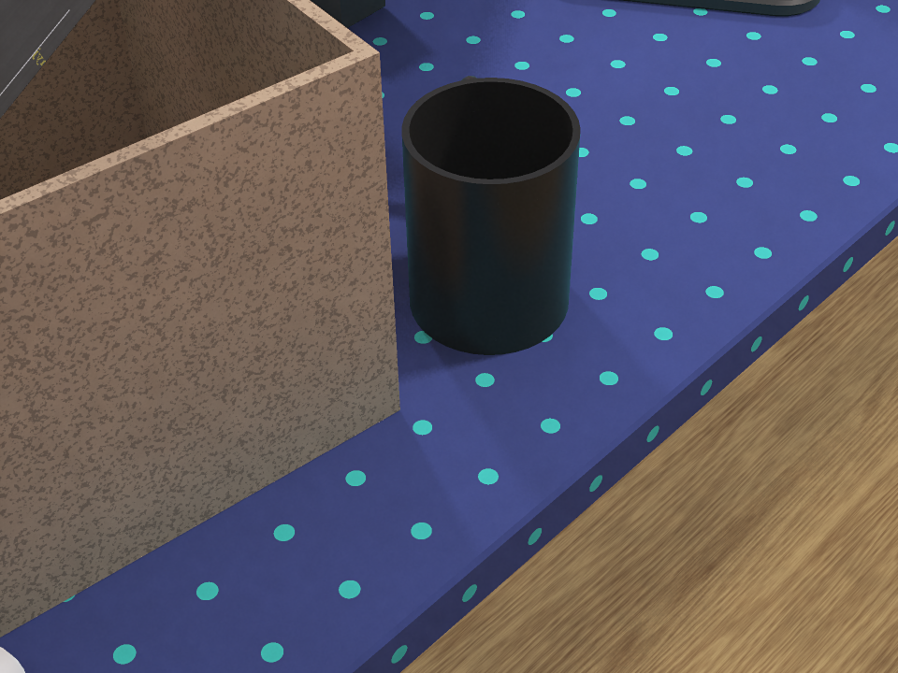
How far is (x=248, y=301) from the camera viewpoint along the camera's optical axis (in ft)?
1.492

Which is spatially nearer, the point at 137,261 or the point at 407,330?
the point at 137,261

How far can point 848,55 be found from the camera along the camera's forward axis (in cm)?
72.6

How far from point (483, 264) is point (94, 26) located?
205 mm

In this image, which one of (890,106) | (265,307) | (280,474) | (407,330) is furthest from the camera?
(890,106)

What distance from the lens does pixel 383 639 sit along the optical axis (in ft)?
1.548

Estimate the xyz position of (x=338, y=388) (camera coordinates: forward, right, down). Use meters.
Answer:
(0.513, -0.042, 0.020)

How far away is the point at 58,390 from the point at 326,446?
0.133 metres

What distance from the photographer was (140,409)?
45.2cm

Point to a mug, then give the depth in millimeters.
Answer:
[490,229], 520 millimeters

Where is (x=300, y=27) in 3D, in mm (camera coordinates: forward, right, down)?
(451, -50, -104)

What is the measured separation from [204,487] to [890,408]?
1.206m

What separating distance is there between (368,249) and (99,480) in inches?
4.83

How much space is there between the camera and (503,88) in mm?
554

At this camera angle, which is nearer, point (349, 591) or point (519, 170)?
point (349, 591)

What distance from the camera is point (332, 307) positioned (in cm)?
48.4

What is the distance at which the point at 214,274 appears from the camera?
43.7 cm

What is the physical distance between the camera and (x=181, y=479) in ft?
1.595
